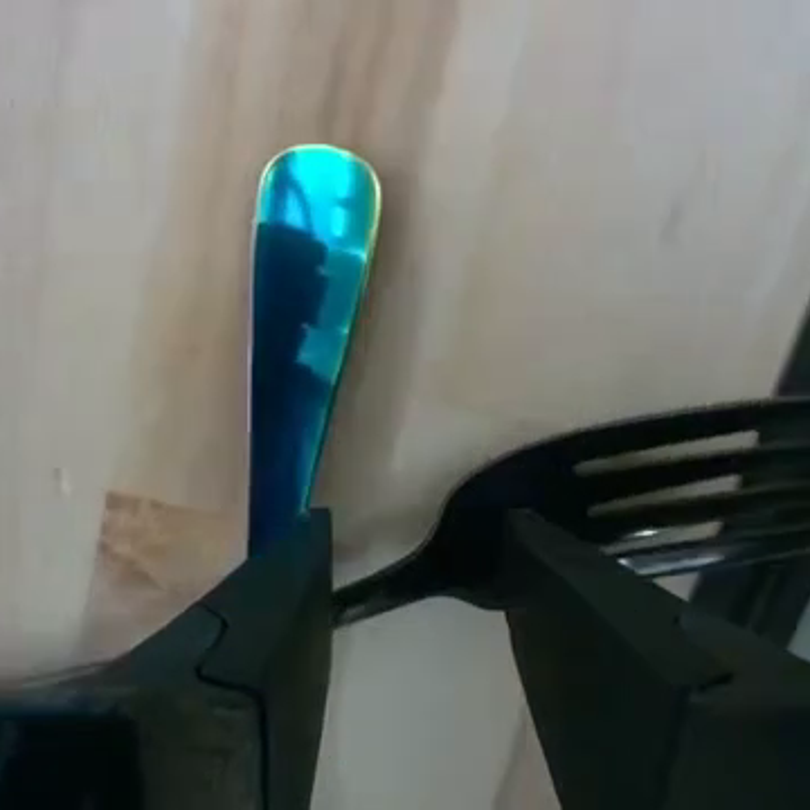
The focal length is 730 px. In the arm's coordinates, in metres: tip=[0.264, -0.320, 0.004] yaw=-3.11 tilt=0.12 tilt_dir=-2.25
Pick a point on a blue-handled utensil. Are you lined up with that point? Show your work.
Blue-handled utensil: at (318, 194)
Spot straight below the gripper: (413, 520)
Gap right in the image ≈ -0.014 m
Gap up in the image ≈ 0.049 m
Image right, in the arm's axes = (cos(yaw), sin(yaw)) = (cos(-3.11), sin(-3.11)) = (-1.000, -0.032)
Image up, in the arm's axes = (-sin(yaw), cos(yaw)) = (0.032, -1.000)
Move = gap right * image right + gap up * image up = -0.014 * (-1.000, -0.032) + 0.049 * (0.032, -1.000) = (0.016, -0.049) m
Target = tip + move = (0.264, -0.320) + (0.016, -0.049) = (0.280, -0.369) m
Distance to move = sqrt(0.016^2 + (-0.049)^2) = 0.052 m
Lined up (within 0.02 m)? 0.052 >= 0.02, so no
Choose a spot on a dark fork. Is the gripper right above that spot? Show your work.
Dark fork: at (804, 469)
Spot straight below the gripper: (413, 520)
Gap right in the image ≈ 0.061 m
Gap up in the image ≈ 0.008 m
Image right, in the arm's axes = (cos(yaw), sin(yaw)) = (cos(-3.11), sin(-3.11)) = (-1.000, -0.032)
Image up, in the arm's axes = (-sin(yaw), cos(yaw)) = (0.032, -1.000)
Move = gap right * image right + gap up * image up = 0.061 * (-1.000, -0.032) + 0.008 * (0.032, -1.000) = (-0.061, -0.010) m
Target = tip + move = (0.264, -0.320) + (-0.061, -0.010) = (0.203, -0.330) m
Distance to move = sqrt((-0.061)^2 + (-0.010)^2) = 0.062 m
Lined up (within 0.02 m)? 0.062 >= 0.02, so no
